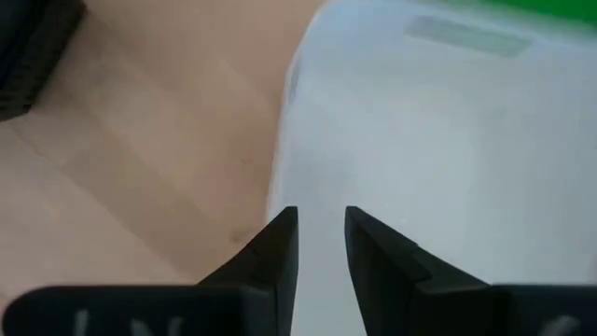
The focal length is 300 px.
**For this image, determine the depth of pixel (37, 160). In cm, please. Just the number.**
20.7

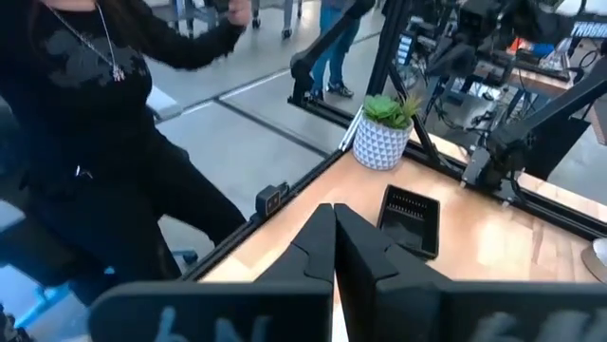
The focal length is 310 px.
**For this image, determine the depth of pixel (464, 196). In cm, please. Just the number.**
77.9

